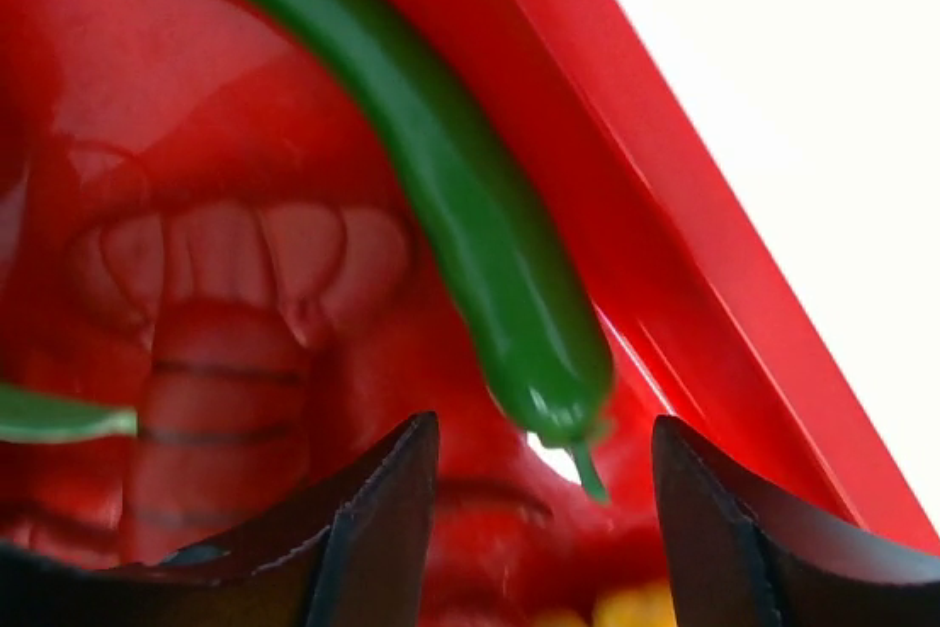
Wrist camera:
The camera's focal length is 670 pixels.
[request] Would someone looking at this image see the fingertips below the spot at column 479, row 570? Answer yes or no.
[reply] No.
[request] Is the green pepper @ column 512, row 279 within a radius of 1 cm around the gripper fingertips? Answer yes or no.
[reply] No.
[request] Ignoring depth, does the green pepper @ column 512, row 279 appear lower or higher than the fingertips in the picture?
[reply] Higher.
